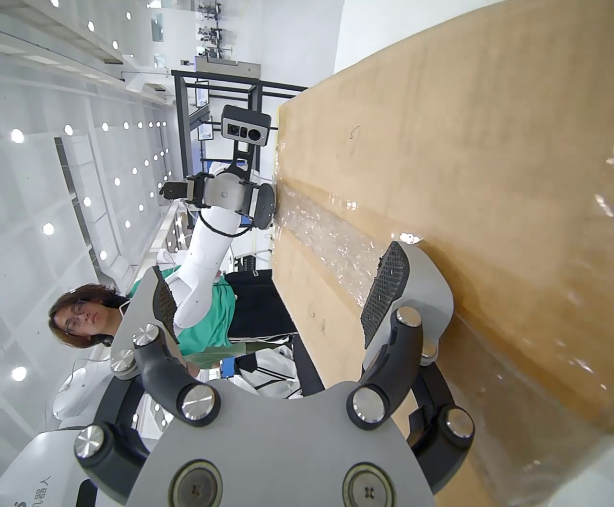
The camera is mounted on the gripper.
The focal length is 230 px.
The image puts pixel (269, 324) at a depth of 110.5 centimetres.
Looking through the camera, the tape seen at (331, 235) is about 18.2 centimetres away.
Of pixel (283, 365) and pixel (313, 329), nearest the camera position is pixel (313, 329).
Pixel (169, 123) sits 541.1 centimetres from the camera.
